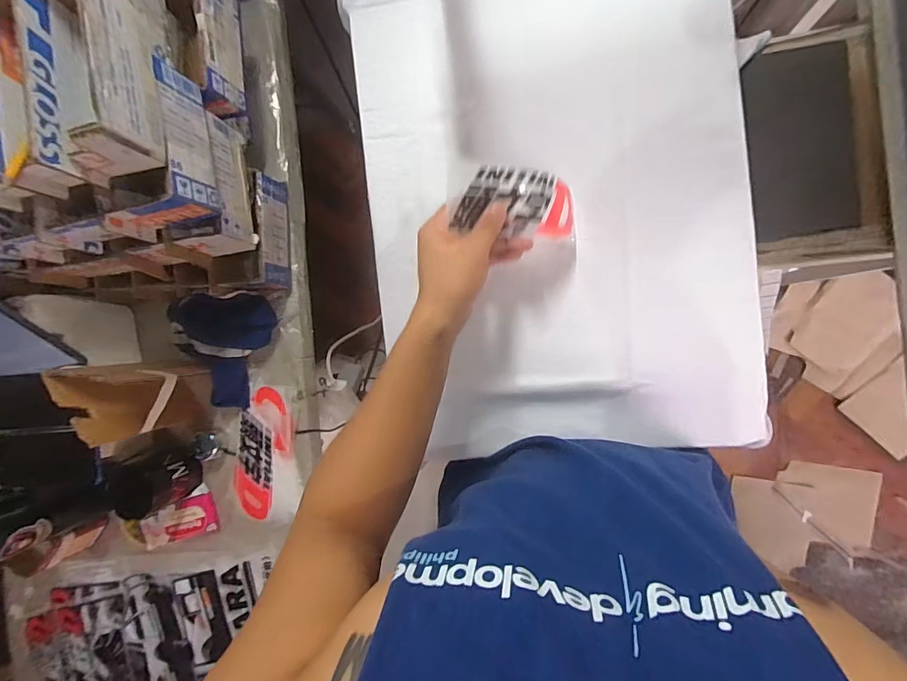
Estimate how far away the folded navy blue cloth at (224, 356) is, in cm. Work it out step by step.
Edge pixels: (238, 291), (239, 409)
Real size: about 17.8 cm
Apparent size = sqrt((239 - 238)^2 + (409 - 291)^2) = 118 px
Focal length: about 450 px
Distance from the camera = focal length * real size / apparent size = 450 * 17.8 / 118 = 67.9 cm
